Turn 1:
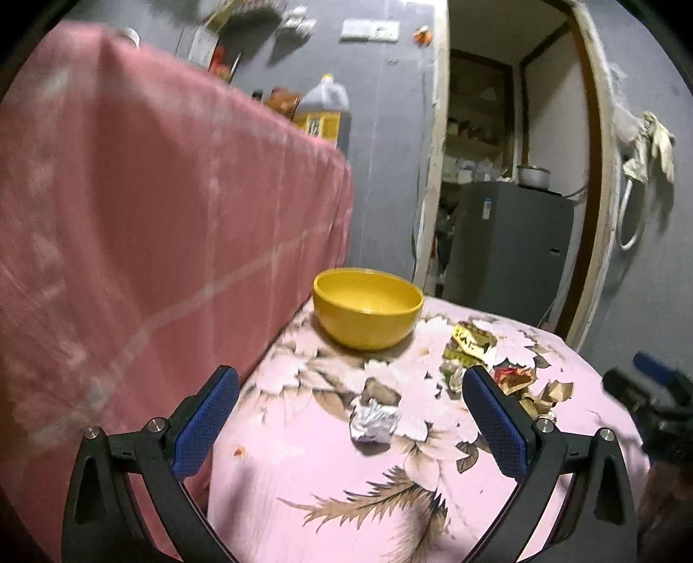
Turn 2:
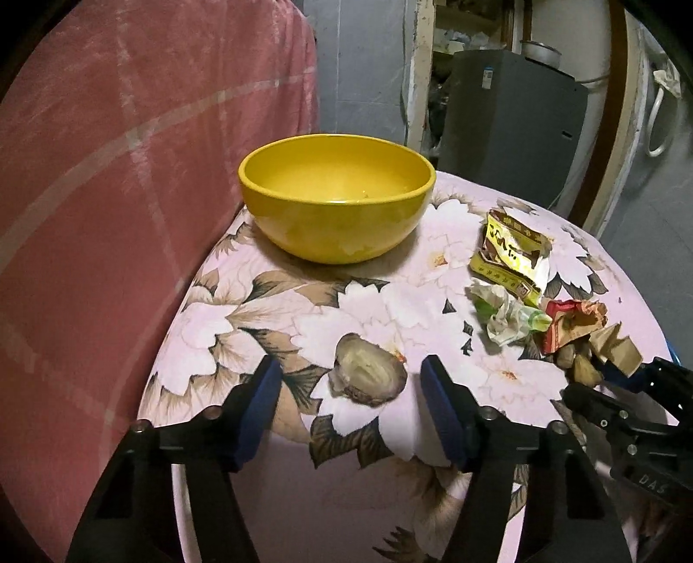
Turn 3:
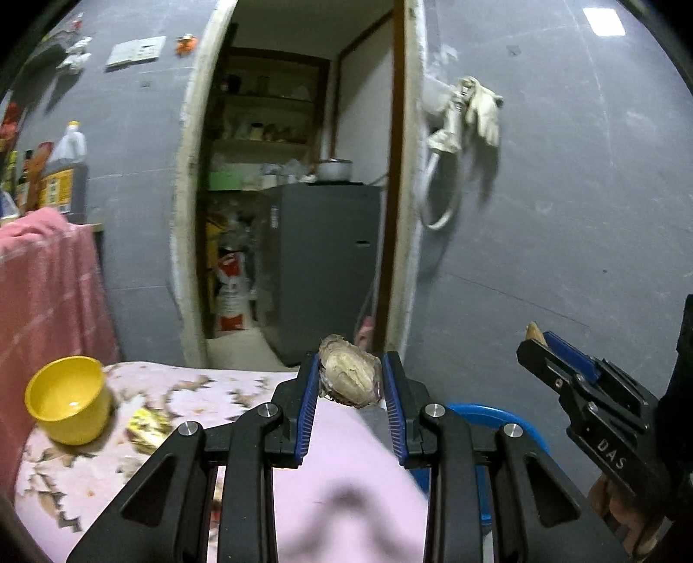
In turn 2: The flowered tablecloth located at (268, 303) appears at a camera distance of 5.9 inches.
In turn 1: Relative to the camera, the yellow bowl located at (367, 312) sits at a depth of 10.4 inches.
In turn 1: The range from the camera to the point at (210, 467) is 5.6 inches.
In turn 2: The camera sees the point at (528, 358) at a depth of 5.5 inches.
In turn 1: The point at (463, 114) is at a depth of 61.7 inches.
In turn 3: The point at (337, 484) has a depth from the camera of 7.9 inches.
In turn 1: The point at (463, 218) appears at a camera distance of 52.5 inches.
